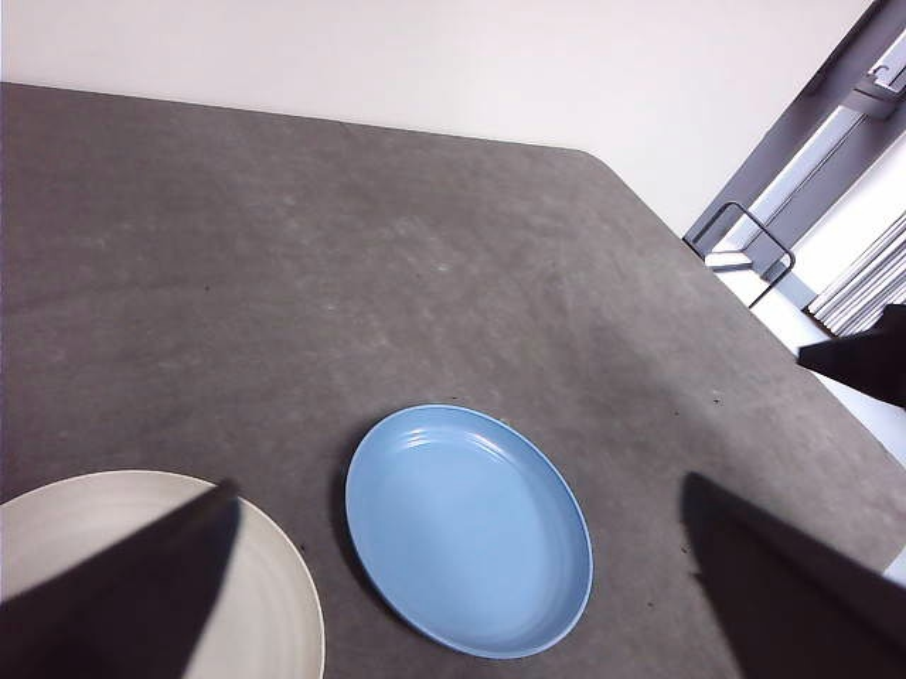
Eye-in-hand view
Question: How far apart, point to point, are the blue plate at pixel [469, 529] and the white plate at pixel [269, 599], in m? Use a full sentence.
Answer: The estimated distance from the white plate at pixel [269, 599] to the blue plate at pixel [469, 529] is 0.155 m.

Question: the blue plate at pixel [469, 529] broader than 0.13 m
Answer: yep

